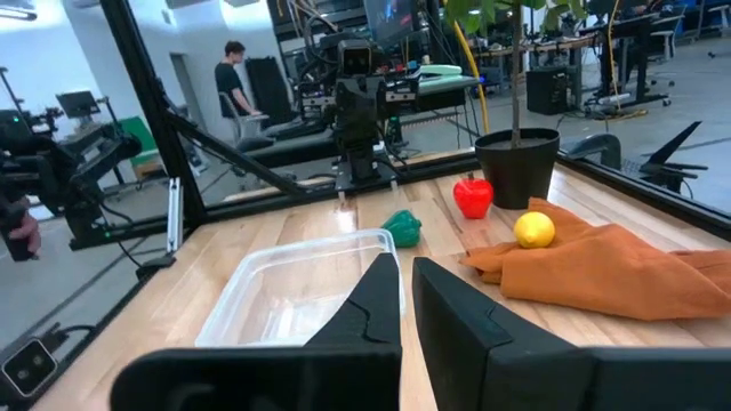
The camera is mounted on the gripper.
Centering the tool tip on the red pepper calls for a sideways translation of 5.7 inches to the right.
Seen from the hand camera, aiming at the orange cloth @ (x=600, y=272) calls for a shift down.
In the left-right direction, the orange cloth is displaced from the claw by 7.9 inches to the right.
